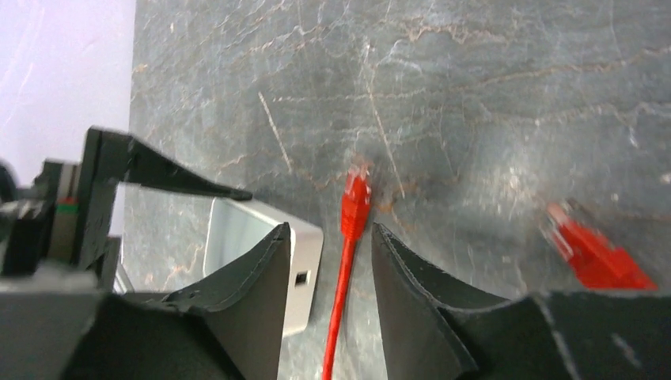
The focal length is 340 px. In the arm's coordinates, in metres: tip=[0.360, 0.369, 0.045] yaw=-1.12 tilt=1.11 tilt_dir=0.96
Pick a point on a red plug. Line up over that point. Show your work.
Red plug: pixel (355, 209)
Spot straight below the gripper: (380, 225)
Offset right in the image: about -0.007 m
Offset up in the image: about 0.009 m
Image right, in the arm's axes = (cos(yaw), sin(yaw)) = (cos(-1.12), sin(-1.12)) = (0.436, -0.900)
Image up, in the arm's axes = (-sin(yaw), cos(yaw)) = (0.900, 0.436)
Move = offset right * image right + offset up * image up = -0.007 * (0.436, -0.900) + 0.009 * (0.900, 0.436) = (0.005, 0.010) m
Target = tip + move = (0.360, 0.369) + (0.005, 0.010) = (0.365, 0.379) m
Length of the move = sqrt(0.005^2 + 0.010^2) = 0.011 m
Lined up before moving (within 0.02 m)? 0.011 < 0.02, so yes
